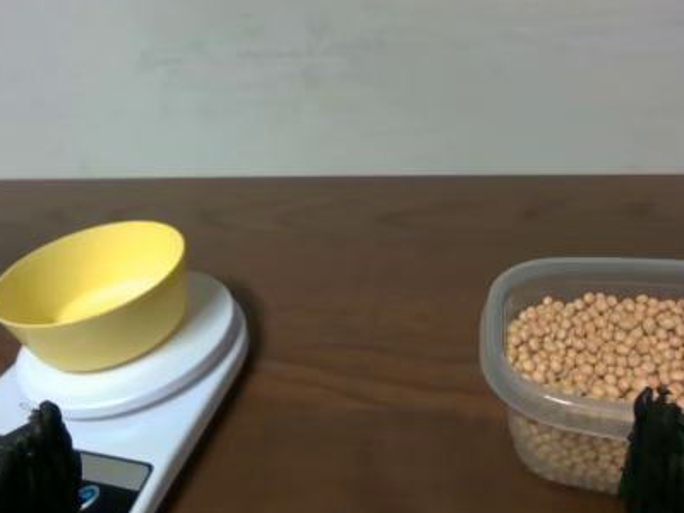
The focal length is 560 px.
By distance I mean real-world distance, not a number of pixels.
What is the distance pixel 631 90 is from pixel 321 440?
42.6 centimetres

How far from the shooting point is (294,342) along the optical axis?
15.40 inches

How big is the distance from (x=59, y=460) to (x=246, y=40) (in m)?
0.55

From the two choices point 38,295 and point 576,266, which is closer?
point 576,266

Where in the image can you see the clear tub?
(535, 422)

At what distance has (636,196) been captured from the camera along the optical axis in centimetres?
50.2

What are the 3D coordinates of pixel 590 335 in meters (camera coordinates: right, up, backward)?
(0.124, -0.039, -0.276)

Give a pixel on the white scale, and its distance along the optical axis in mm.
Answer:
(201,362), 323 mm

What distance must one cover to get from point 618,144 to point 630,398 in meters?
0.37

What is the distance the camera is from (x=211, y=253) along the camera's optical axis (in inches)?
20.42

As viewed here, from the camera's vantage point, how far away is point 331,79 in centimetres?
57.8

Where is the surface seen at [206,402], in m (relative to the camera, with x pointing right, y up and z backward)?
(-0.077, -0.083, -0.314)

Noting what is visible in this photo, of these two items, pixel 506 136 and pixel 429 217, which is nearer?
pixel 429 217

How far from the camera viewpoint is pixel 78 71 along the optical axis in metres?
0.65

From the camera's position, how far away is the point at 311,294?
44.0 cm

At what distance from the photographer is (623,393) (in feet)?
0.79

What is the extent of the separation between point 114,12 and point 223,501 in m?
0.54

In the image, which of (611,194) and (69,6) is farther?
(69,6)

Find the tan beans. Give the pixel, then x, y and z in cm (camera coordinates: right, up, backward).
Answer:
(655,345), at (15.2, -4.3, -26.7)

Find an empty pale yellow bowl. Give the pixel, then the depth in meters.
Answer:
(91, 294), 0.383 meters

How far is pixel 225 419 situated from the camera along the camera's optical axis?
1.102 ft
